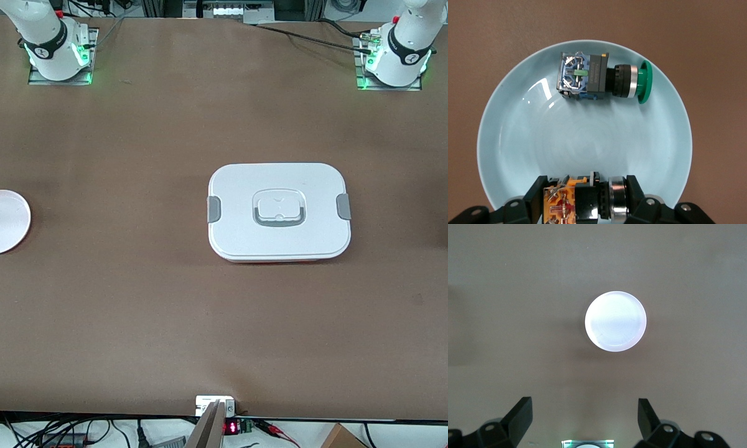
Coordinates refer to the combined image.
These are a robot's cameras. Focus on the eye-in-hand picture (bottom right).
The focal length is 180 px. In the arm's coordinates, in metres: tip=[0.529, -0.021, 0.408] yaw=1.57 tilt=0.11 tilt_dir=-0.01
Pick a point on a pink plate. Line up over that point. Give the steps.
Pink plate: at (615, 321)
Going straight down, the gripper lands at: (593, 326)
Gap right in the image ~ 0.066 m
Gap up in the image ~ 0.013 m
Image right, in the arm's axes = (cos(yaw), sin(yaw)) = (cos(1.57), sin(1.57)) = (0.001, 1.000)
Image up, in the arm's axes = (-sin(yaw), cos(yaw)) = (-1.000, 0.001)
Move = gap right * image right + gap up * image up = 0.066 * (0.001, 1.000) + 0.013 * (-1.000, 0.001) = (-0.013, 0.066) m
New position = tip + move = (0.529, -0.021) + (-0.013, 0.066) = (0.516, 0.045) m
Length of the move = sqrt((-0.013)**2 + 0.066**2) = 0.067 m
Lined up before moving (within 0.02 m)? 0.067 >= 0.02, so no
